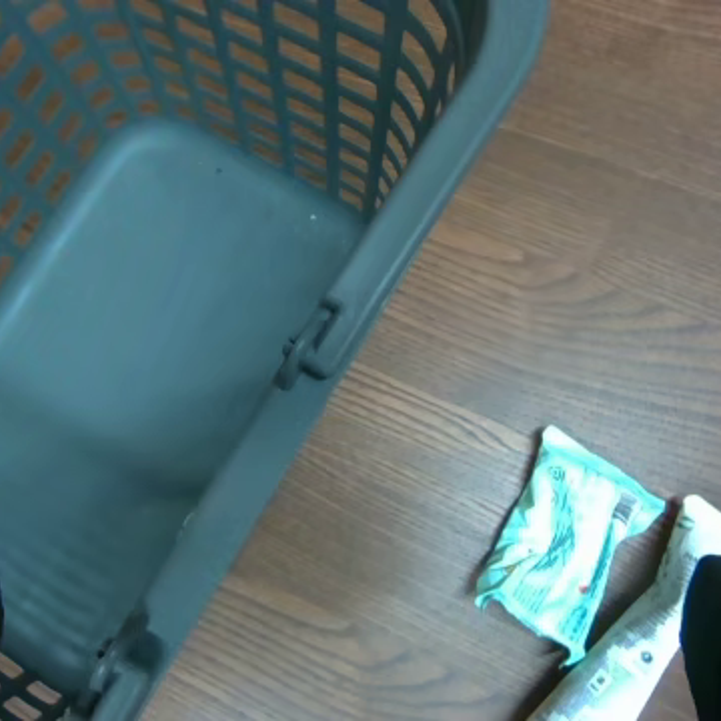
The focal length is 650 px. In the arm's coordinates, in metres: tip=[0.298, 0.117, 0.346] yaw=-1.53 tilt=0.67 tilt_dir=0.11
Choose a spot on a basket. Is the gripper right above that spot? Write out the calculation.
Basket: at (147, 381)
Spot straight below the gripper: (354, 524)
Offset right in the image ≈ -0.144 m
Offset up in the image ≈ 0.096 m
Image right, in the arm's axes = (cos(yaw), sin(yaw)) = (cos(-1.53), sin(-1.53)) = (0.041, -0.999)
Image up, in the arm's axes = (-sin(yaw), cos(yaw)) = (0.999, 0.041)
Move = offset right × image right + offset up × image up = -0.144 × (0.041, -0.999) + 0.096 × (0.999, 0.041) = (0.090, 0.148) m
Goal = tip + move = (0.298, 0.117) + (0.090, 0.148) = (0.388, 0.265) m
Length of the move = √(0.090² + 0.148²) = 0.173 m
Lined up (within 0.02 m)? 0.173 ≥ 0.02, so no
